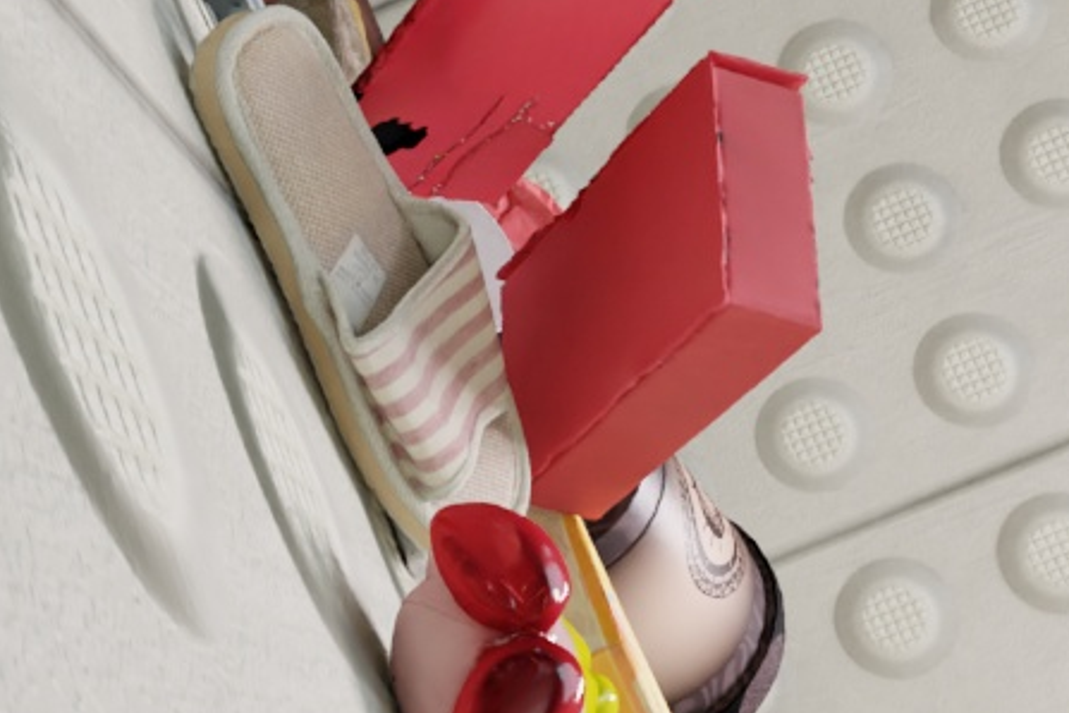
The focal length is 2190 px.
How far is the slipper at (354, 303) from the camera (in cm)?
94.7
